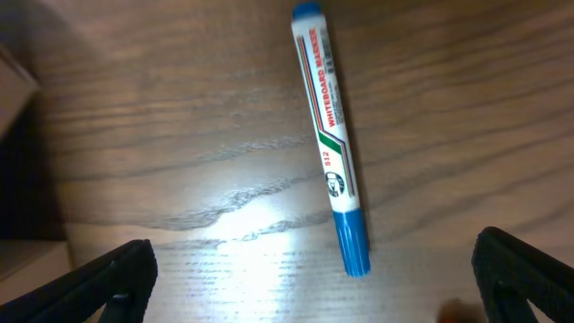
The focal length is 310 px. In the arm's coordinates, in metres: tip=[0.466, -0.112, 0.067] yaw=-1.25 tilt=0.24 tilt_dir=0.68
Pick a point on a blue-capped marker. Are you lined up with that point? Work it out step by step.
Blue-capped marker: at (309, 27)
Where the gripper would land: (317, 183)
Gap right in the image ≈ -0.004 m
Gap up in the image ≈ 0.077 m
Image right, in the arm's axes = (cos(yaw), sin(yaw)) = (cos(-1.25), sin(-1.25)) = (0.315, -0.949)
Image up, in the arm's axes = (-sin(yaw), cos(yaw)) = (0.949, 0.315)
Move = gap right × image right + gap up × image up = -0.004 × (0.315, -0.949) + 0.077 × (0.949, 0.315) = (0.072, 0.028) m
Goal = tip + move = (0.466, -0.112) + (0.072, 0.028) = (0.538, -0.084) m
Length of the move = √(0.072² + 0.028²) = 0.077 m
Lined up (within 0.02 m)? 0.077 ≥ 0.02, so no
